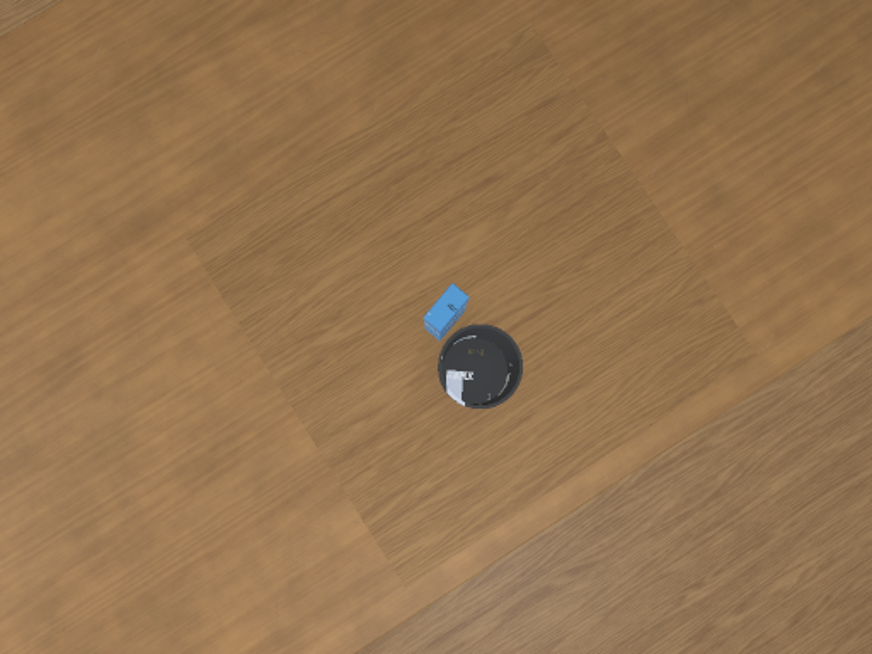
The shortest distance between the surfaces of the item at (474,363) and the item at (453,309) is 9mm.
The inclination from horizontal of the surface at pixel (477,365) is 0 degrees.
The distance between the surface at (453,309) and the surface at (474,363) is 128mm.
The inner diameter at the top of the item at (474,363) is 67mm.
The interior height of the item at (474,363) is 106mm.
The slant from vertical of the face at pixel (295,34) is 90 degrees.
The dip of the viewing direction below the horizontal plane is 85 degrees.
